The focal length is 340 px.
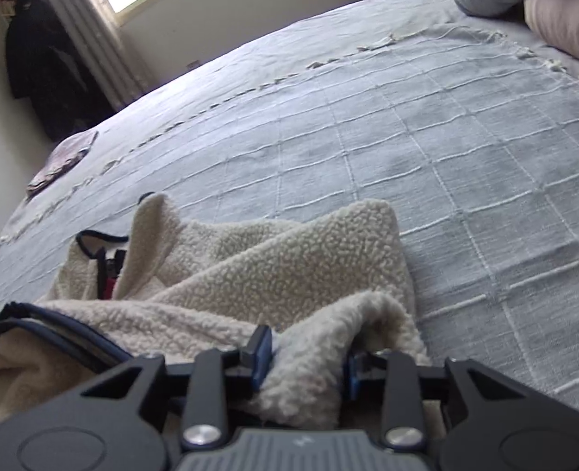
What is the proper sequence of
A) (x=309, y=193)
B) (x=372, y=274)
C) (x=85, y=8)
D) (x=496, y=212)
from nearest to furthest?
(x=372, y=274), (x=496, y=212), (x=309, y=193), (x=85, y=8)

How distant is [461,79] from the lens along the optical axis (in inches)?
13.99

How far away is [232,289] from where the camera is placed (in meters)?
0.21

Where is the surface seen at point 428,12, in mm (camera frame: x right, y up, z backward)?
(320, 535, -637)

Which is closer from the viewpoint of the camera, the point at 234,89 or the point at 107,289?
the point at 107,289

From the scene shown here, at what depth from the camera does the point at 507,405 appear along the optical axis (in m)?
0.06

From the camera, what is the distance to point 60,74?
1.60m

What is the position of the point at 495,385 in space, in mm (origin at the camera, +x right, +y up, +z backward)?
(52, -37, -68)

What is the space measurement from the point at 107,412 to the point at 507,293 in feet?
0.65

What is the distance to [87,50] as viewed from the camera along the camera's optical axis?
166.2 cm

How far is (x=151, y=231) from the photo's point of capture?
11.99 inches

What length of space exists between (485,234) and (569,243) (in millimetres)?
61

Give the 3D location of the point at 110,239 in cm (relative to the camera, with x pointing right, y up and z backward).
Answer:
(-22.2, -0.3, -38.3)

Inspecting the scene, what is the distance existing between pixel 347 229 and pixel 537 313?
0.407 feet

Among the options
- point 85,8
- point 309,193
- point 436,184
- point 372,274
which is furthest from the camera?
point 85,8

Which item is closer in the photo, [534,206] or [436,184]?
[534,206]

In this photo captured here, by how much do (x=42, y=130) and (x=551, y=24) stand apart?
8.275ft

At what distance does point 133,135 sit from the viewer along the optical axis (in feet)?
2.62

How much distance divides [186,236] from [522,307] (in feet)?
0.86

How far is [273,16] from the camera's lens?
6.040 feet

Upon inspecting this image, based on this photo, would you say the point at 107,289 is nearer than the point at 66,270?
Yes

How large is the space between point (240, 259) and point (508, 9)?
26.40 inches

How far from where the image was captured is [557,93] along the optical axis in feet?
0.87
